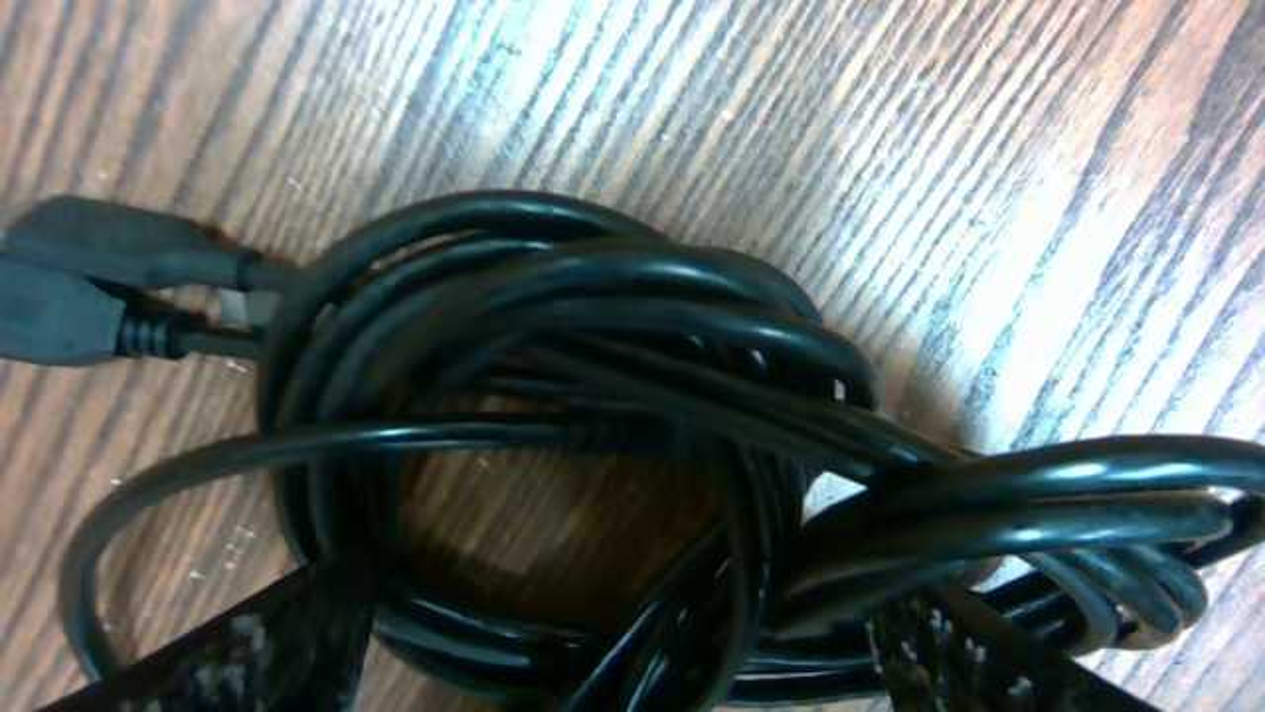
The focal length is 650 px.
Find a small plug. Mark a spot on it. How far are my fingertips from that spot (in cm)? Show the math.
Where the fingertips would meet: at (628, 584), depth ~ 9.5 cm
Small plug: at (115, 244), depth ~ 9.8 cm
Ahead = object depth - fingertip depth = 9.8 - 9.5 = 0.3 cm
Right of the fingertips ~ -7.9 cm
Down from the fingertips ~ -5.1 cm
Straight-line distance = sqrt(ahead**2 + right**2 + down**2) = sqrt(0.3**2 + (-7.9)**2 + (-5.1)**2) = 9.4 cm
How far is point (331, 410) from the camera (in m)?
0.10
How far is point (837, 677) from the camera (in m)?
0.11
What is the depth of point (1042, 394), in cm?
11.2
